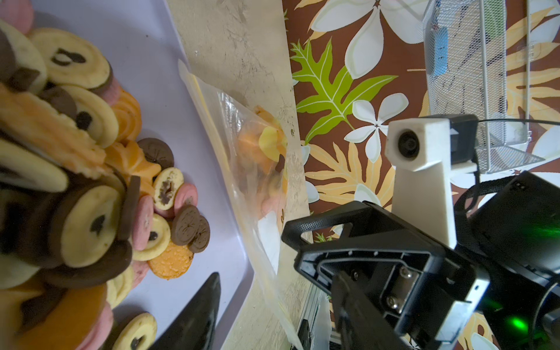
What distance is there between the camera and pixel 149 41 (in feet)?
0.490

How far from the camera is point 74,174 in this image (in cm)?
7.6

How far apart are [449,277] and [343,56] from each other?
0.461 meters

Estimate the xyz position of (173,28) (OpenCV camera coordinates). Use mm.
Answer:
(-84, -109, 157)

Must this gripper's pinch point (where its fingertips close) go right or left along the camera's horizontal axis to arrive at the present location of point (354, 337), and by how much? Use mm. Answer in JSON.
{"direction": "right", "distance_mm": 29}

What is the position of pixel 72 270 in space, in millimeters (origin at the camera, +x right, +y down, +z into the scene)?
(-82, 37, 78)

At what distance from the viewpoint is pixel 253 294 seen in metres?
0.270

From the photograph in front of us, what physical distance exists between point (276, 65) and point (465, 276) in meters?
0.370

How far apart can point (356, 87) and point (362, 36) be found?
98 millimetres

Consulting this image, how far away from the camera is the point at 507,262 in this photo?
14.6 cm

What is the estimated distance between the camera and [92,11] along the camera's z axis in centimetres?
11.9

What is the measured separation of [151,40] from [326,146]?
0.441 meters

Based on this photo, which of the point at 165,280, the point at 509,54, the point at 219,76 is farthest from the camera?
the point at 509,54

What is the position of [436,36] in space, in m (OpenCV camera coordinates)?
(0.242, -0.196, 0.300)

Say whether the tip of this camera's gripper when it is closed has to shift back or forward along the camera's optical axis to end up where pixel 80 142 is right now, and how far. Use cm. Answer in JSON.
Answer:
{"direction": "back", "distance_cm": 2.1}

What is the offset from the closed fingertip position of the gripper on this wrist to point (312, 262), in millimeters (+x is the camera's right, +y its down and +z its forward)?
(20, 1, 25)

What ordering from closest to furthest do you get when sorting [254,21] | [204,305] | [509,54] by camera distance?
1. [204,305]
2. [254,21]
3. [509,54]

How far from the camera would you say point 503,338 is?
16.2cm

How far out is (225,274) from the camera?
0.711ft

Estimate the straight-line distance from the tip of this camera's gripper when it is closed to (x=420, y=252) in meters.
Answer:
0.085

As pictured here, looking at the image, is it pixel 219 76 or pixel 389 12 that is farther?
pixel 389 12

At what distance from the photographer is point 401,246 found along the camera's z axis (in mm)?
118

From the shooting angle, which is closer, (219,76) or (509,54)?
(219,76)

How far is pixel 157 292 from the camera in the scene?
0.486 ft

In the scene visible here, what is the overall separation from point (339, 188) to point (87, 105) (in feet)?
1.724

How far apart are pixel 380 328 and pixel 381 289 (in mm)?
78

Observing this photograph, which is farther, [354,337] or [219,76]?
[219,76]
